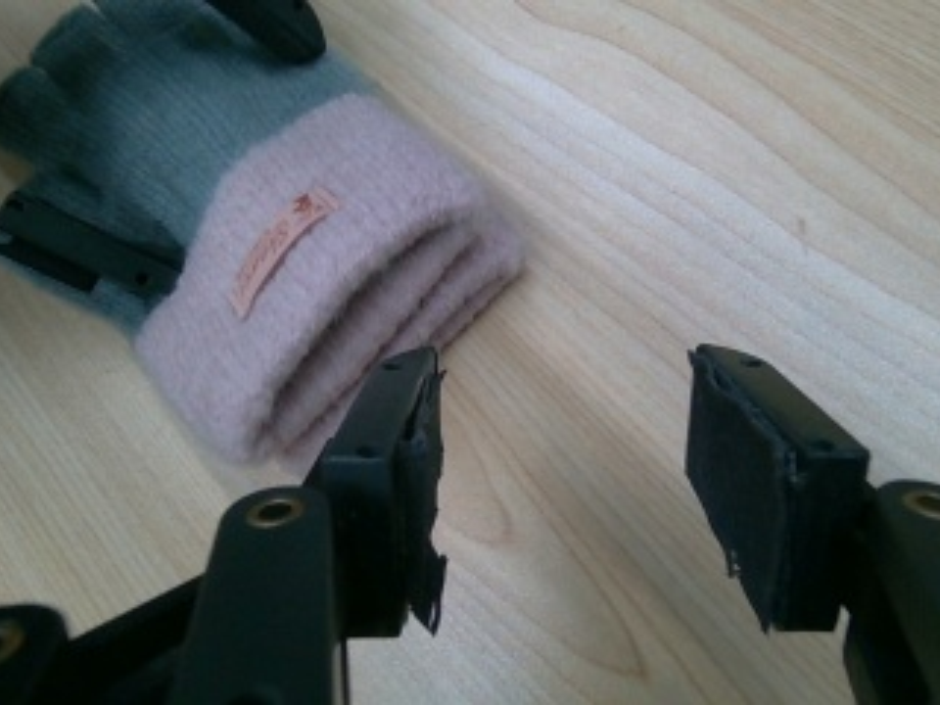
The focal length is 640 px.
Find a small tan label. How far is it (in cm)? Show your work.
Location: (318, 201)
Endpoints: (231, 301), (325, 192)
Span in the image = sqrt((325 - 231)^2 + (301 - 192)^2) = 144 px
Actual span ≈ 3.1 cm
Distance = focal length * actual span / span in the image = 640 * 3.1 / 144 = 13.8 cm
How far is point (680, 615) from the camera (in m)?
0.137
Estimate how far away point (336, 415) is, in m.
0.149
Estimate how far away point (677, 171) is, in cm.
16.5
